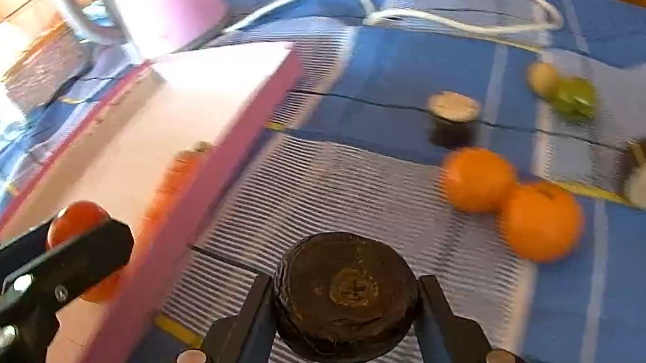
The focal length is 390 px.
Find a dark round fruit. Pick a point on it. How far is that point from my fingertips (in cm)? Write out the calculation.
Where the fingertips would meet: at (347, 286), depth ≈ 12.9 cm
Dark round fruit: at (347, 291), depth ≈ 10.4 cm
Ahead = object depth - fingertip depth = 10.4 - 12.9 = -2.5 cm
Right of the fingertips ≈ 0.0 cm
Down from the fingertips ≈ -0.6 cm
Straight-line distance = √(ahead² + right² + down²) = √((-2.5)² + 0.0² + (-0.6)²) = 2.6 cm
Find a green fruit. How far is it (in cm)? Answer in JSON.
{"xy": [576, 94], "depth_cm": 22.2}
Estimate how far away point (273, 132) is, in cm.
27.5
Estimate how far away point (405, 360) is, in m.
0.150
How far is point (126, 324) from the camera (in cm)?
16.3
